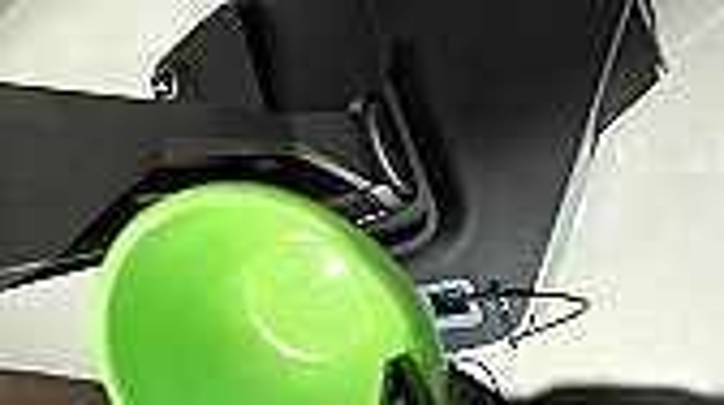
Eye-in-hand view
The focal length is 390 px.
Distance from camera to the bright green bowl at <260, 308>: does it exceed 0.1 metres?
yes
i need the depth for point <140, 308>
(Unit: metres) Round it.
0.15 metres
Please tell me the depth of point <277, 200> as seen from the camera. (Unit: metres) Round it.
0.13 metres
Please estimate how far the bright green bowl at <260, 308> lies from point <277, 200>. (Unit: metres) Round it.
0.07 metres
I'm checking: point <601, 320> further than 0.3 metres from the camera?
yes
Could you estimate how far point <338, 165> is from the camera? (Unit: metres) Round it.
0.34 metres
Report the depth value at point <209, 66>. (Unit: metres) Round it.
0.60 metres
